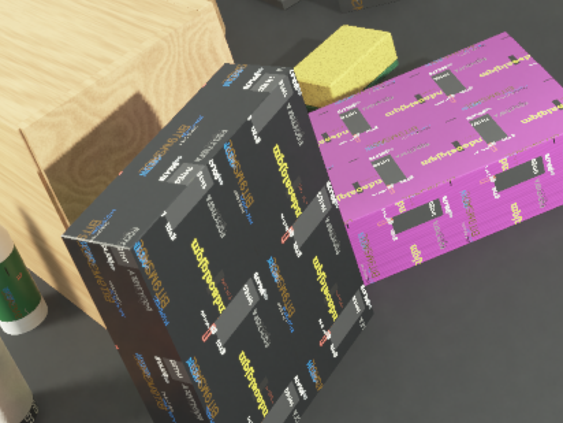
farther from camera (the surface at (402, 41) vs the surface at (133, 18)) = surface at (402, 41)
the surface at (153, 18) distance from lens (mm) = 994
the surface at (187, 348) depth from viewpoint (mm) = 792
depth of the surface at (388, 115) (mm) = 1064
range the surface at (133, 18) to the surface at (49, 374) (mm) = 293
